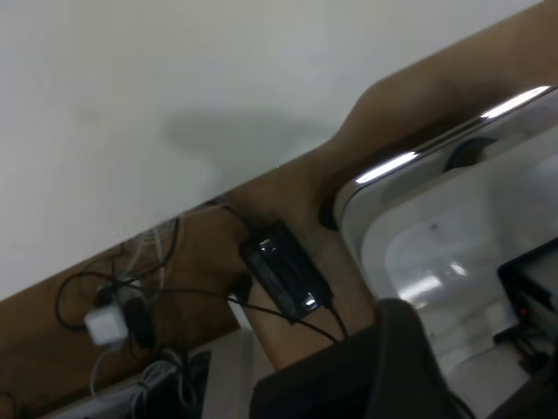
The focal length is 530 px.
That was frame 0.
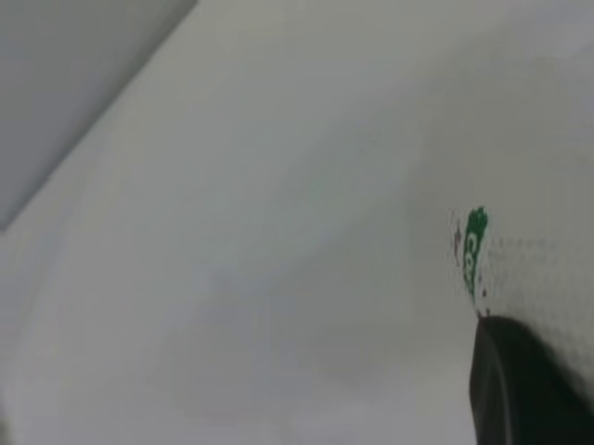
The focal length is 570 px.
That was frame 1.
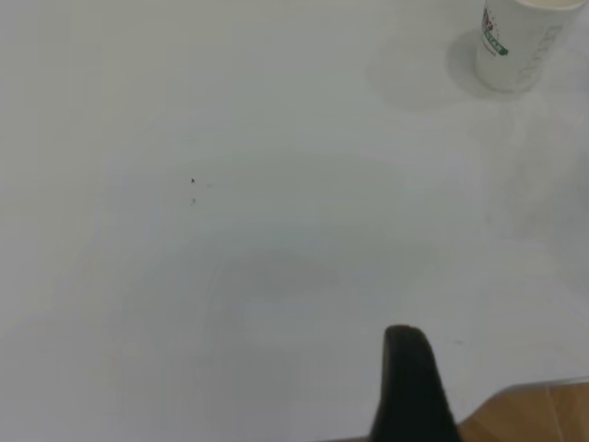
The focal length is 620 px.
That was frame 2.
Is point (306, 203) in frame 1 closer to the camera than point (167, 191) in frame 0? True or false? true
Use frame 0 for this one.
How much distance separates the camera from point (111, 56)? ~40.5 centimeters
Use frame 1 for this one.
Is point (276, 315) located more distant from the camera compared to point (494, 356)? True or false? true
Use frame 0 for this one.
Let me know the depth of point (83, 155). ~42.1 centimeters
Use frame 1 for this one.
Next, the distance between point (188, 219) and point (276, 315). ~9.2 centimeters
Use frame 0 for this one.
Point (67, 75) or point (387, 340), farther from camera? point (67, 75)
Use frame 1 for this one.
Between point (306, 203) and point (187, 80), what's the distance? ~12.7 centimeters
